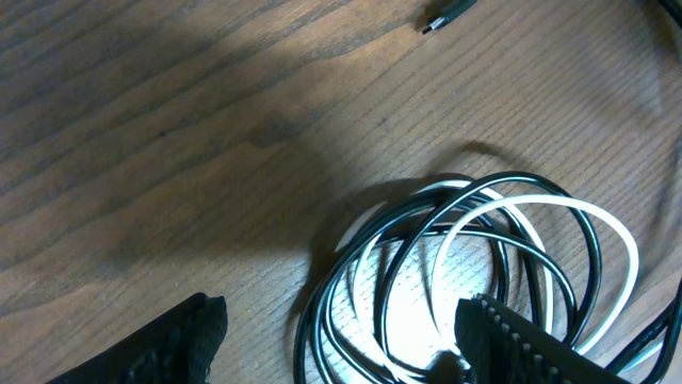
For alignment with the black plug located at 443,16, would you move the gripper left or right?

Right

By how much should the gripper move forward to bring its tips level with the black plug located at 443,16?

9 centimetres

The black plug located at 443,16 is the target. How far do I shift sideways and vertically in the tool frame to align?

Right 4 centimetres, up 7 centimetres

